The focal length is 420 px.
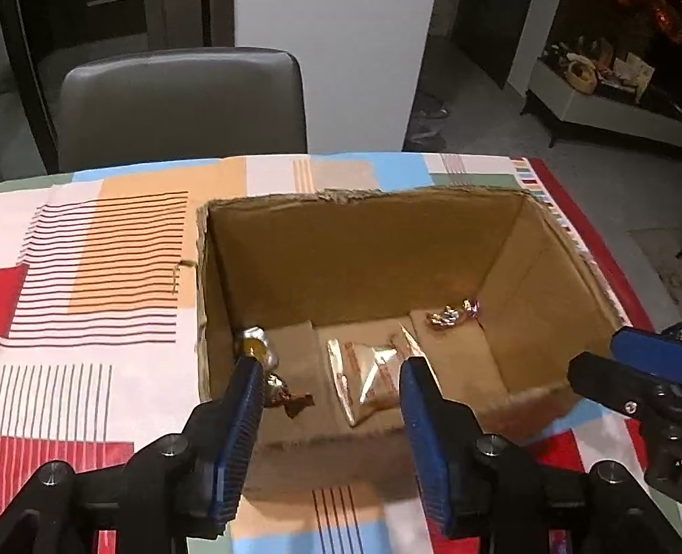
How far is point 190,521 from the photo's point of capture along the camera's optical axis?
69 millimetres

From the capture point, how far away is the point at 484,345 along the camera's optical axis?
1.189 ft

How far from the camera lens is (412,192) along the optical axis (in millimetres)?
263

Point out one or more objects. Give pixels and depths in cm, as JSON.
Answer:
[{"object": "tablecloth", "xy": [0, 277], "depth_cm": 35.0}, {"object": "cardboard box", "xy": [559, 250], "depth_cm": 25.9}]

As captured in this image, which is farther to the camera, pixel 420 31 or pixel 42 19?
pixel 42 19

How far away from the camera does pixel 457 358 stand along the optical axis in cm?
35.2

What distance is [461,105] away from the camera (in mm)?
2189

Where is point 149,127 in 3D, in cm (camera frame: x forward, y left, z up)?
(51.2, 27.0, 20.9)

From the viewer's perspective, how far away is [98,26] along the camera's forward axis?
229.9 cm

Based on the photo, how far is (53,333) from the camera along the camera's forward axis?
0.324m

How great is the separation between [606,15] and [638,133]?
2.532 feet

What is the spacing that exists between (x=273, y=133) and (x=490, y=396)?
1.417 feet

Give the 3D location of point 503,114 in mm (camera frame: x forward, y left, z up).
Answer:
(2193, -967, 952)

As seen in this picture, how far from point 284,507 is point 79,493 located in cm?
23.4

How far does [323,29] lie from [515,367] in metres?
1.118

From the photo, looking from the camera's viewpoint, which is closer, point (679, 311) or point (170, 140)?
point (170, 140)

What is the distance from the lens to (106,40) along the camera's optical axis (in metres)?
2.411

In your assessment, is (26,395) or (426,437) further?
(26,395)
